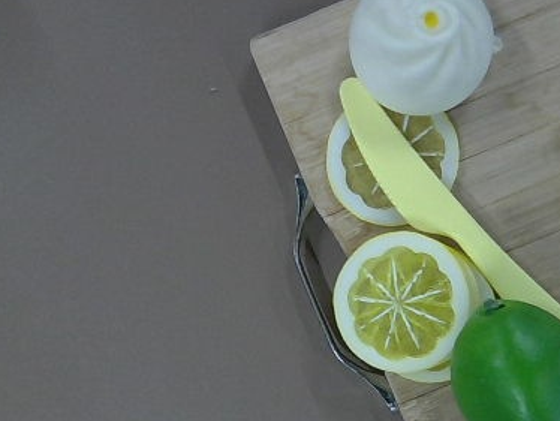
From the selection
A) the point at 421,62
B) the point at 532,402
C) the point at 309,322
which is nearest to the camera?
the point at 532,402

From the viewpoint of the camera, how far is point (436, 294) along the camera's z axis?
287 millimetres

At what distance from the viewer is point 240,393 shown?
32.5cm

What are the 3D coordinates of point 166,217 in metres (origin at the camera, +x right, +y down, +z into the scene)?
(-0.052, 0.004, 0.332)

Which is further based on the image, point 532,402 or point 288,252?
point 288,252

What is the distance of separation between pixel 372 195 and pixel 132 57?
13.0 cm

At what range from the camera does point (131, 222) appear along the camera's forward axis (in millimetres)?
334

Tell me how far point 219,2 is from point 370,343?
17.2cm

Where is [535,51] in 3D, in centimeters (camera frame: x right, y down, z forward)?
(11.3, -7.1, 30.6)

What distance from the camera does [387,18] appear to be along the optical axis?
27.5 cm

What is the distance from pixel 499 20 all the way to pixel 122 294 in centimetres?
21.3

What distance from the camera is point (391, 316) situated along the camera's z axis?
0.288m

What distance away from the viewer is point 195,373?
327 millimetres

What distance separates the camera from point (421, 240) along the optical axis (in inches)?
11.38

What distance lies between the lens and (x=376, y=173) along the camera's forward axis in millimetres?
300

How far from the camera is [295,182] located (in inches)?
12.59

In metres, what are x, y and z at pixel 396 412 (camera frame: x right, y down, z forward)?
(0.054, 0.094, 0.316)

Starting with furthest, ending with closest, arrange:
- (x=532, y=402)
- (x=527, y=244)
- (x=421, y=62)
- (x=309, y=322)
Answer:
(x=309, y=322) > (x=527, y=244) > (x=421, y=62) > (x=532, y=402)

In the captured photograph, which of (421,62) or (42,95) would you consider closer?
(421,62)

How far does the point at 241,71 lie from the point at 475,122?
110mm

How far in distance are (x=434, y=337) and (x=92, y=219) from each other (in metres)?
0.167

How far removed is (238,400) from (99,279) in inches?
3.41

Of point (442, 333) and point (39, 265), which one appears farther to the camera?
point (39, 265)
